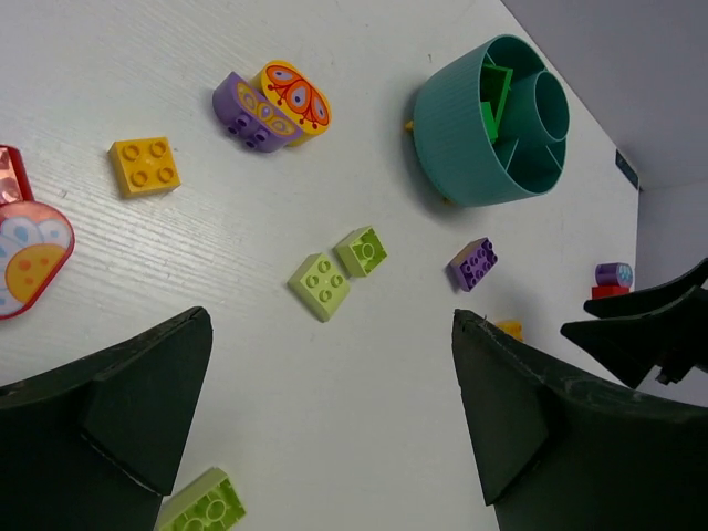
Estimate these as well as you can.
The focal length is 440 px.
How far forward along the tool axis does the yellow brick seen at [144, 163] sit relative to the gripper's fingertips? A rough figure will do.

The yellow brick seen at [144, 163] lies ahead of the gripper tips, along the gripper axis, by 13 cm.

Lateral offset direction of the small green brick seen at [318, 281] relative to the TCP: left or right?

Aligning the TCP with the small green brick seen at [318, 281] requires a shift to the left.

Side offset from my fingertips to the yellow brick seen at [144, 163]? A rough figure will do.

Seen from the wrist camera, the yellow brick seen at [144, 163] is offset from the fingertips by 12 cm to the left.

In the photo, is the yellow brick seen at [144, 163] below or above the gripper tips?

The yellow brick seen at [144, 163] appears above the gripper tips in the photo.

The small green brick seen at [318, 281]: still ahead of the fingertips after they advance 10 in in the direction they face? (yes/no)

no

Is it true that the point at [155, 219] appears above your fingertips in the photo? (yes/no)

Yes.

